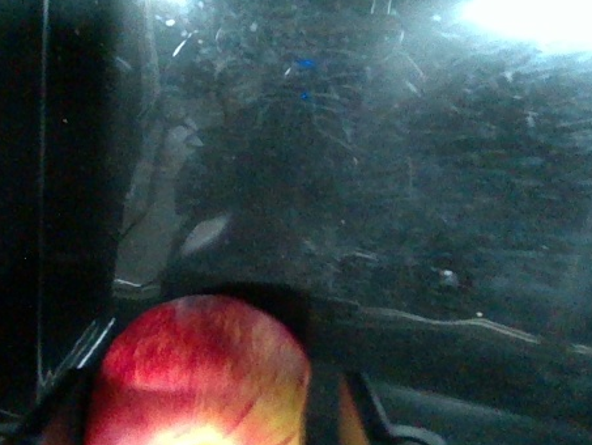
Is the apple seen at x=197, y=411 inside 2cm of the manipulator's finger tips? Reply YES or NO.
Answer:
NO
